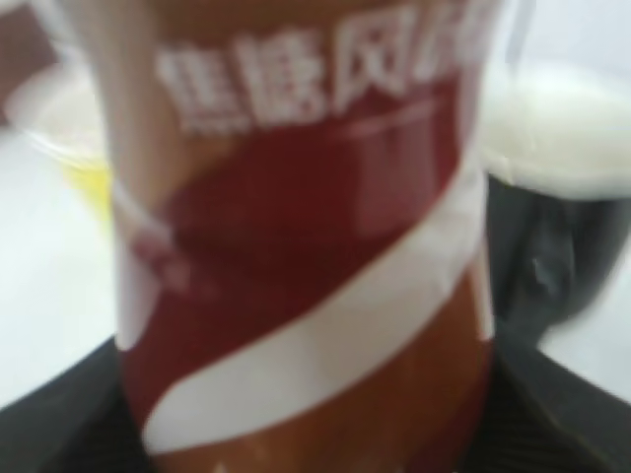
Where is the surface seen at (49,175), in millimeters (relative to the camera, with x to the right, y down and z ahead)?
(-233, -37, 424)

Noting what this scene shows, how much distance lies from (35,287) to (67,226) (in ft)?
0.19

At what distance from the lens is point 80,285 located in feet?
1.08

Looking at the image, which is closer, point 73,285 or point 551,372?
point 551,372

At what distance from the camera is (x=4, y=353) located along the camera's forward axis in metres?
0.30

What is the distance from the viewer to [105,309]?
312mm

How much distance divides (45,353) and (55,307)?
3.4 centimetres

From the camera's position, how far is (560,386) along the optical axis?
0.07 metres

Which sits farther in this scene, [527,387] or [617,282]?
[617,282]

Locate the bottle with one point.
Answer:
[307,247]

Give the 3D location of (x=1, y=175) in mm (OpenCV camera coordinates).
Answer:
(-278, -38, 430)

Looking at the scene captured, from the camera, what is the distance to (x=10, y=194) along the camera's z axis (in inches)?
16.16

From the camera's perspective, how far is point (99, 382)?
0.08 metres

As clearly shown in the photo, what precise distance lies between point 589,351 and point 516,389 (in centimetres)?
22.4

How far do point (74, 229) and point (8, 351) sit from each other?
103mm

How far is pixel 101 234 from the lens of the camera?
364 mm

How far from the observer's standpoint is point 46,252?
0.36 metres
